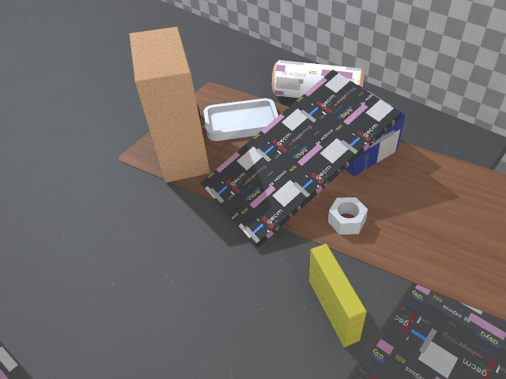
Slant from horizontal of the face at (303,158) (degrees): 21 degrees
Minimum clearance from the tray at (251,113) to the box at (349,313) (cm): 24.4 cm
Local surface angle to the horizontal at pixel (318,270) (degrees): 89 degrees
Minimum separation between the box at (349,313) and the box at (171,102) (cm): 20.3 cm
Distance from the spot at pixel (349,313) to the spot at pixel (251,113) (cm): 37.0 cm
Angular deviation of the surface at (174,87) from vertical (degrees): 0 degrees
